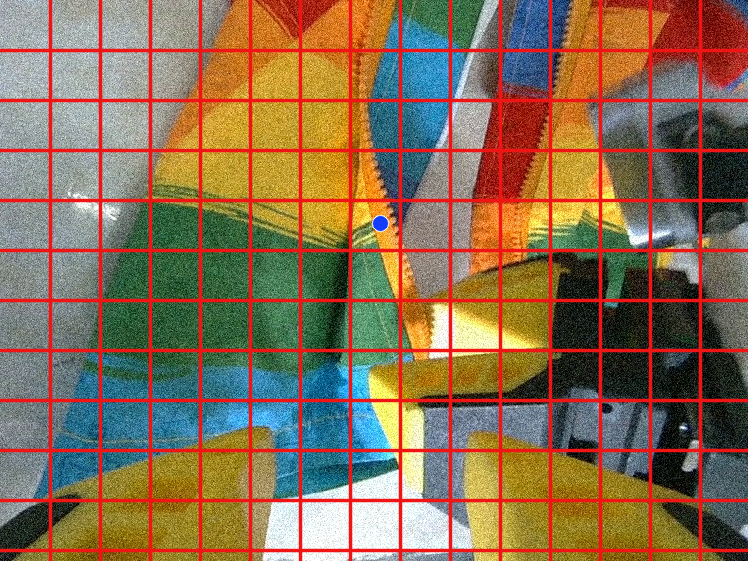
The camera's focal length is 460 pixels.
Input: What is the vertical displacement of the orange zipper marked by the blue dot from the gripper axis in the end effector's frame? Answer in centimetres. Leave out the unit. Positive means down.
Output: -1.9
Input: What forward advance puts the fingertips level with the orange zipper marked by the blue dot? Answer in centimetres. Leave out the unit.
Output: 8.9
